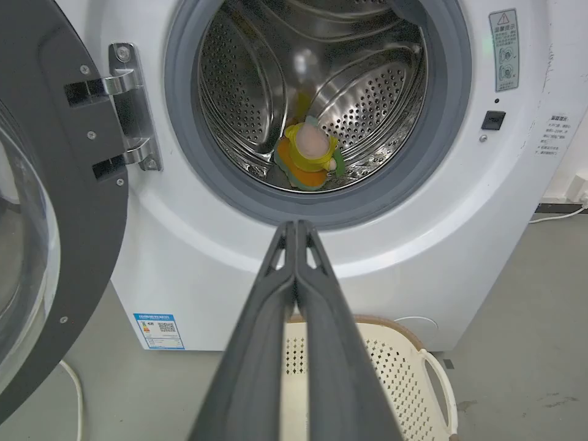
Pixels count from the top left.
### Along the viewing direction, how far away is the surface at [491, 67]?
30.7cm

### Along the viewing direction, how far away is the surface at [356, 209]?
41.3cm

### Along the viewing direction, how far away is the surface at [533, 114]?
31.8cm

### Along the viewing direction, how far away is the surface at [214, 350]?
58.0cm

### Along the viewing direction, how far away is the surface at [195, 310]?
51.3cm

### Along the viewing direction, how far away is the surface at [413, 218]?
42.1cm

